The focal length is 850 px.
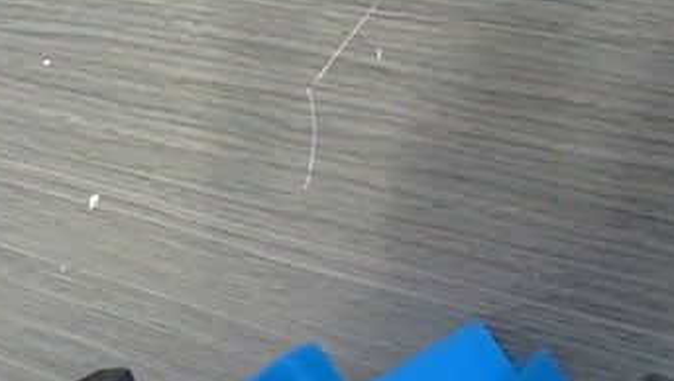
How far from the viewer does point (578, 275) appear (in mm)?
219

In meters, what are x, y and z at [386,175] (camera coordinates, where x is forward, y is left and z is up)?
(0.242, -0.014, 0.004)

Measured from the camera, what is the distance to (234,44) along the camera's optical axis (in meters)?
0.260

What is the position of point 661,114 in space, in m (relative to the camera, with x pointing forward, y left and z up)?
(0.208, -0.080, 0.018)

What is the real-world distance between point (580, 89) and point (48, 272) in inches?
7.48

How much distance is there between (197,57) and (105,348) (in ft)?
0.342

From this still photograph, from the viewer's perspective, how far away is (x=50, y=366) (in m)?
0.303

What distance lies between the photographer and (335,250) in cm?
25.0

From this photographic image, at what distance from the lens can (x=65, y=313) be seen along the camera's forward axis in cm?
29.8

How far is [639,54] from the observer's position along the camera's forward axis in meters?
0.209

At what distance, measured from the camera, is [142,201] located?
11.00 inches

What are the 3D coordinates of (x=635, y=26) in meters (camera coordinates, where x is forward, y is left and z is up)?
(0.210, -0.074, 0.040)

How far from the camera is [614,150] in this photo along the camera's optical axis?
0.213 m

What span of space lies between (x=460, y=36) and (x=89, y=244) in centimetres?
14.4

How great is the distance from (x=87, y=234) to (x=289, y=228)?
77 millimetres

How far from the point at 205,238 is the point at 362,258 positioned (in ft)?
0.177

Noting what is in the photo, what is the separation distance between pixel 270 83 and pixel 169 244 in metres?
0.063

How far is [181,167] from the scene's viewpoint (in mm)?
272
